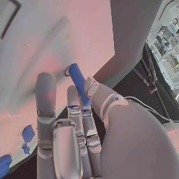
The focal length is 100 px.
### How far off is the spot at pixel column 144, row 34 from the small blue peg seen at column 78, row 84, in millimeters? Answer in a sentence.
The direct distance between the small blue peg seen at column 78, row 84 and the spot at pixel column 144, row 34 works out to 250 mm.

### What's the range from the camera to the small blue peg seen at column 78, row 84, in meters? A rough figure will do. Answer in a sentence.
The z-distance from the camera to the small blue peg seen at column 78, row 84 is 0.13 m.

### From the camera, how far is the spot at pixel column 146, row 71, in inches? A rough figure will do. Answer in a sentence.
Relative to the camera, the spot at pixel column 146, row 71 sits at a depth of 25 in.

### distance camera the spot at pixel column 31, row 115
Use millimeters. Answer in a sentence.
The spot at pixel column 31, row 115 is at a depth of 150 mm.

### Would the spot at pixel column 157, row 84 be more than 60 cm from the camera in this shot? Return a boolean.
True

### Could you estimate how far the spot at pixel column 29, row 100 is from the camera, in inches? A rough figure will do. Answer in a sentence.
The spot at pixel column 29, row 100 is at a depth of 5 in.

